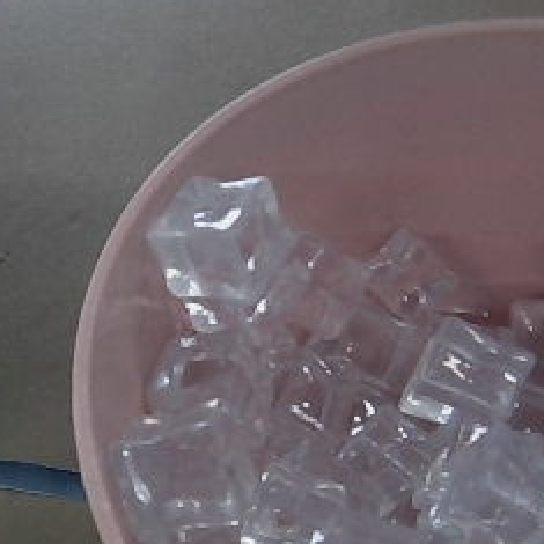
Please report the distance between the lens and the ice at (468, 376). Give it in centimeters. 26
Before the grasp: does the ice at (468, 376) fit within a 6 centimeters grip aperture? yes
